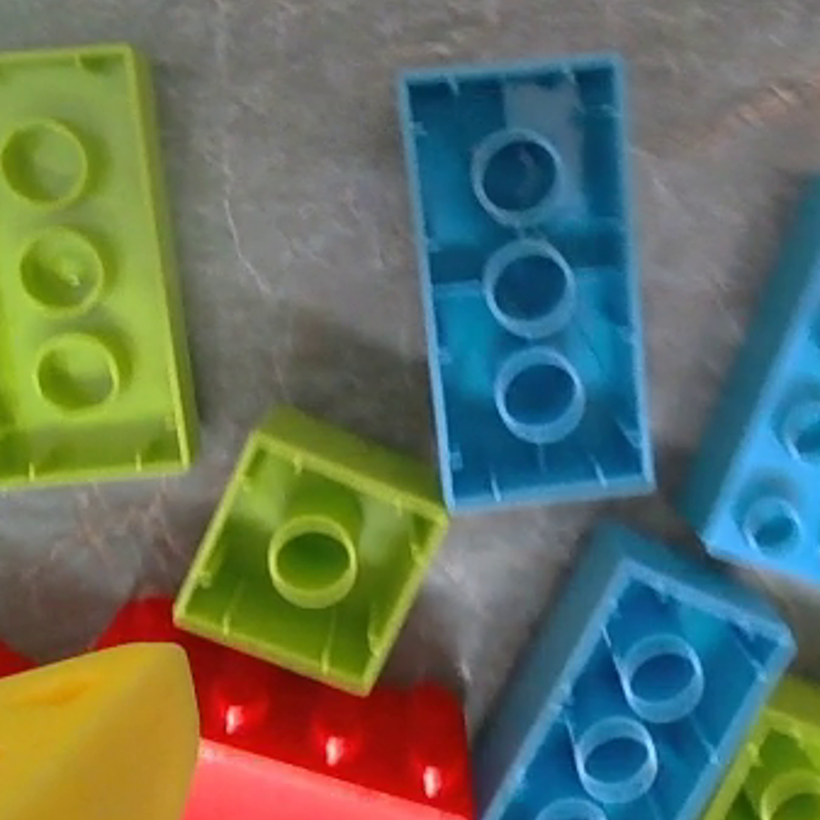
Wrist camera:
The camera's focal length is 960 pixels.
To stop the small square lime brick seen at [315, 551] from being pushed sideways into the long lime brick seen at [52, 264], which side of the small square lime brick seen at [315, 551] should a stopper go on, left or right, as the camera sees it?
left
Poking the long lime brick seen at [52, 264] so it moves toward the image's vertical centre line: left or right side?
left
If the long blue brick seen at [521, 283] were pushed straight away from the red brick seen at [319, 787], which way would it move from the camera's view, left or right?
right
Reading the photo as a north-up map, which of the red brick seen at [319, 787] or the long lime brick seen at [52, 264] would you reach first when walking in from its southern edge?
the red brick
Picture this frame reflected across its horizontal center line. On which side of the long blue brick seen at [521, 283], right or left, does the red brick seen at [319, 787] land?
left
